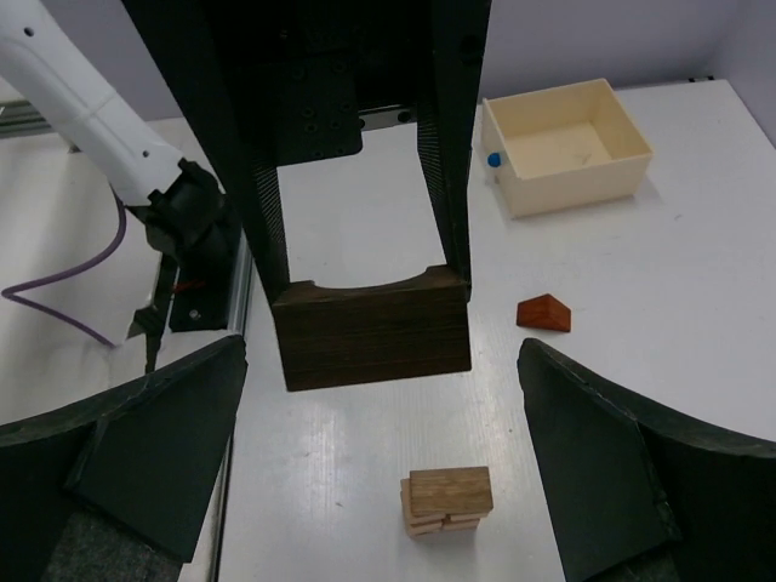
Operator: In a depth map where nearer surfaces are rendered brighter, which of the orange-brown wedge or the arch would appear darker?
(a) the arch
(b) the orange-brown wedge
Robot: (b) the orange-brown wedge
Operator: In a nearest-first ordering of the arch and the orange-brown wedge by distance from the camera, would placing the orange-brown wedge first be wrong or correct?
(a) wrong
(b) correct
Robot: (a) wrong
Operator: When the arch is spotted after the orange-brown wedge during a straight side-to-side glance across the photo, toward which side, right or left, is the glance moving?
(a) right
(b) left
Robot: (b) left
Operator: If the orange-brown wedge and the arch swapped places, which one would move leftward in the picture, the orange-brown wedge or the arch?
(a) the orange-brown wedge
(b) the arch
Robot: (a) the orange-brown wedge
